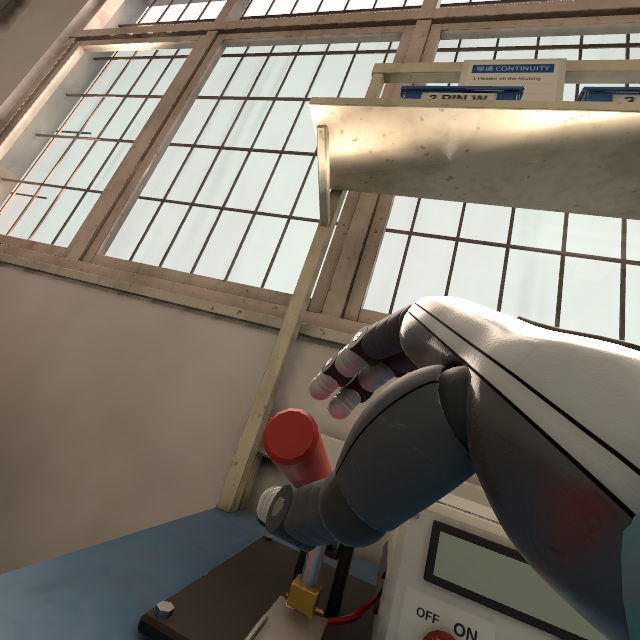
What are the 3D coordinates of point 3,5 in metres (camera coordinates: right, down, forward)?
(-1.666, -1.656, 1.725)

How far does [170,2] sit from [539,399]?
2.602m

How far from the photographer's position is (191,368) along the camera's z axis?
760 mm

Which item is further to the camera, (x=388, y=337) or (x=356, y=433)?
(x=388, y=337)

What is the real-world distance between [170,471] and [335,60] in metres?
2.968

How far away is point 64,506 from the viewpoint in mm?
698

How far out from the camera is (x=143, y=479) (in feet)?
2.249

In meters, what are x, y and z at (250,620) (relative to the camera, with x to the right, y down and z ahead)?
(-0.059, 0.256, 0.279)

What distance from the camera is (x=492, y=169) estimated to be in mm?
598

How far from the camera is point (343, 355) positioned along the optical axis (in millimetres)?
178

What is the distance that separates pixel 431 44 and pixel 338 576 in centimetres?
141.5

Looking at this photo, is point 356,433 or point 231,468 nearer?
point 356,433

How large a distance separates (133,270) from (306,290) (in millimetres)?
590

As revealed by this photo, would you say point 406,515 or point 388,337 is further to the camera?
point 388,337

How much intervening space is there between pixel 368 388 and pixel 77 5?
2.496 metres

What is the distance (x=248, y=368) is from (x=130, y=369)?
11.97 inches

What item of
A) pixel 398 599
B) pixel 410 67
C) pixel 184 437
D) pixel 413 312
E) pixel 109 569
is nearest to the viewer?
pixel 413 312

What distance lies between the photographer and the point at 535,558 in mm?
56

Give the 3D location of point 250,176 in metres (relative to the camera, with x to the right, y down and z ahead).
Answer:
(-0.472, -0.975, 2.227)

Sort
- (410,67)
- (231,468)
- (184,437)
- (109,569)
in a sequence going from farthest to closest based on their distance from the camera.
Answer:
(410,67) → (184,437) → (231,468) → (109,569)

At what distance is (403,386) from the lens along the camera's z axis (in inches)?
3.41

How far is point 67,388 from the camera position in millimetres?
807

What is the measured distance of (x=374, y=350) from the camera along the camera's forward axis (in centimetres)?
16.0
